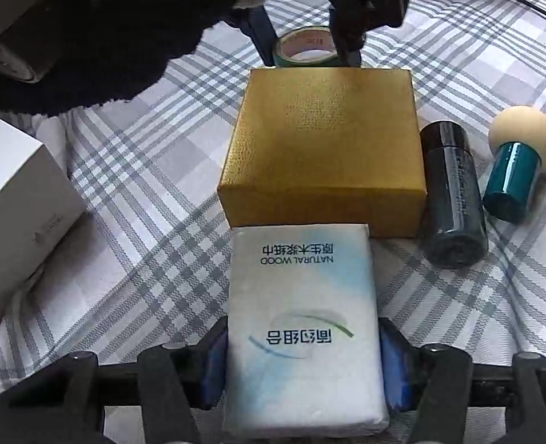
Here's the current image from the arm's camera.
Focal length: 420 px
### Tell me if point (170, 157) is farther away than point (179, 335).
yes

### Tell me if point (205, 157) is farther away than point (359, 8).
yes

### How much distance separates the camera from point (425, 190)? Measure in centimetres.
16.1 cm

